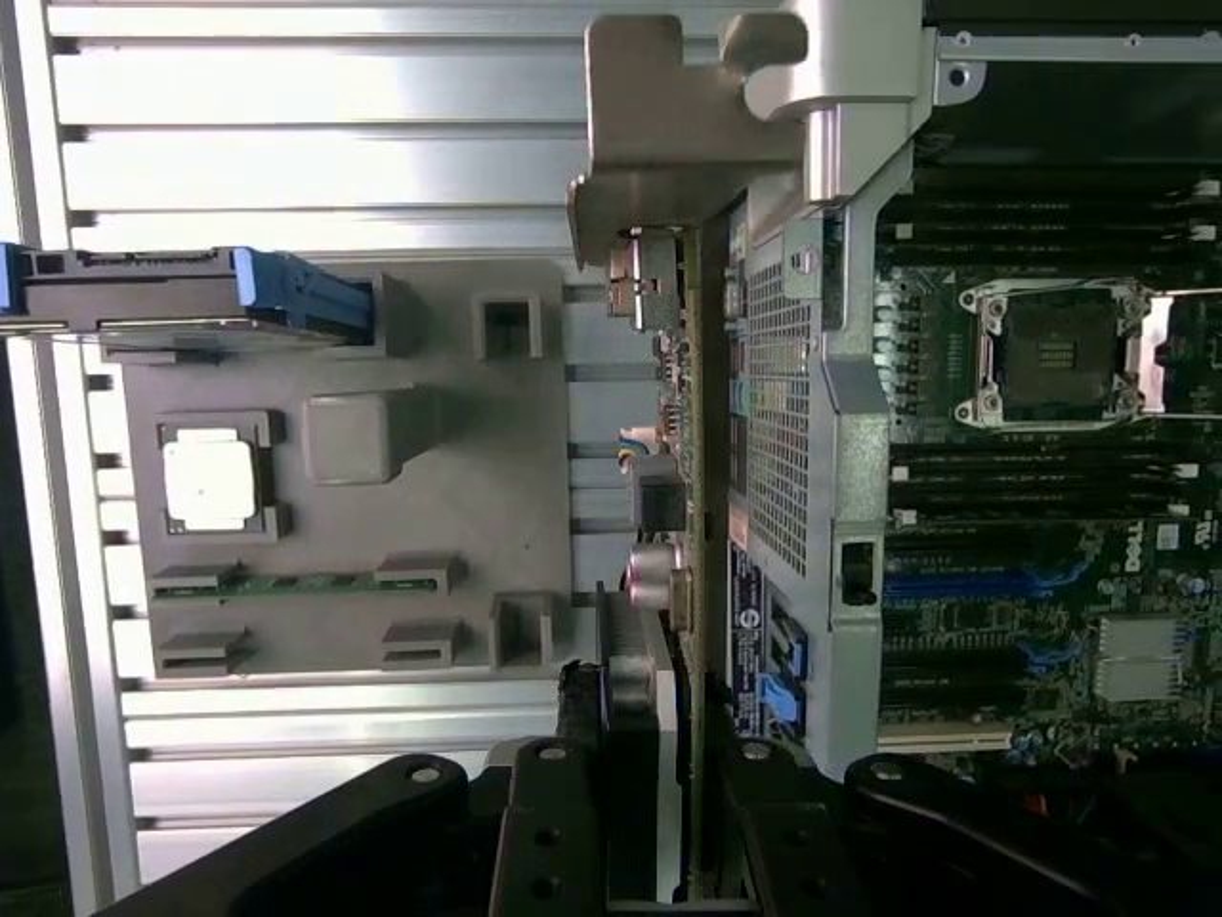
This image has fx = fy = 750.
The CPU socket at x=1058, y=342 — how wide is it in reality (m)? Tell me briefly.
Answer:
roughly 0.081 metres
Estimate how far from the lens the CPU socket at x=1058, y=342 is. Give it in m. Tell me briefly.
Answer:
Depth: 0.371 metres.
